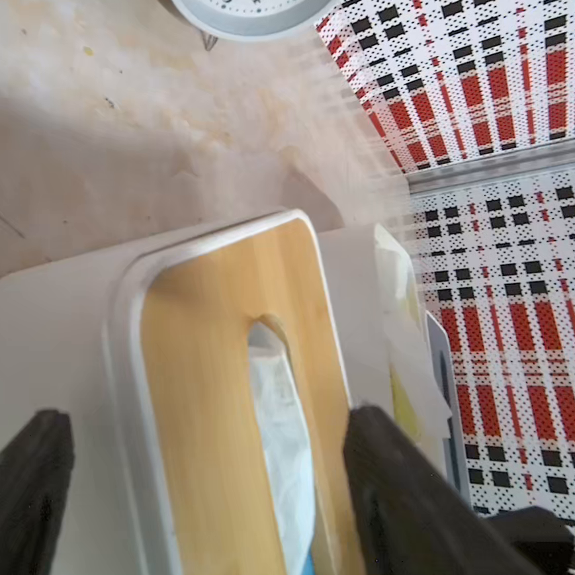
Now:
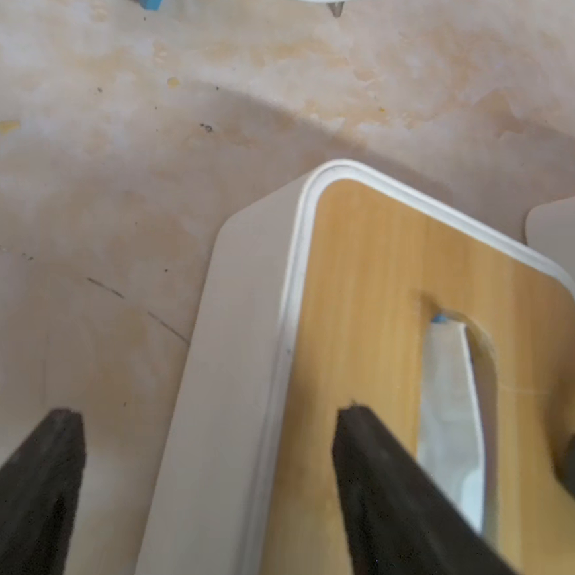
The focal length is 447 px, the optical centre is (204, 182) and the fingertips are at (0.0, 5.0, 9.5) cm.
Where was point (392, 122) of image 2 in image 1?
[232, 147]
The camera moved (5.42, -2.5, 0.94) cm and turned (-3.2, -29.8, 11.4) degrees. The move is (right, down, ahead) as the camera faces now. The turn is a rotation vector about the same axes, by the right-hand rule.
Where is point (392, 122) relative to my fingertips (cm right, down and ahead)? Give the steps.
Same point in image 1: (232, 147)
Lens distortion: small
With the camera's turn undone = (232, 147) rotated by (3.2, 29.8, -11.4) degrees = (485, 80)
Parallax in x = 485 - 392 = 93 px
Pixels from centre = 485 - 204 = 281 px
Depth = (focal length * move right - pixels from centre * move ahead) / parallax = (447 * 5.42 - 281 * 0.94) / 93 = (2422.74 - 264.14) / 93 = 2158.6 / 93 = 23.2 cm
Right of the camera ~ 9.7 cm
Down from the camera ~ -2.9 cm
From the fingertips = (right, down, depth) - fingertips = (9.7, -2.9, 23.2) - (0.0, 5.0, 9.5) = (9.7, -7.9, 13.7) cm
Between the fingers? no
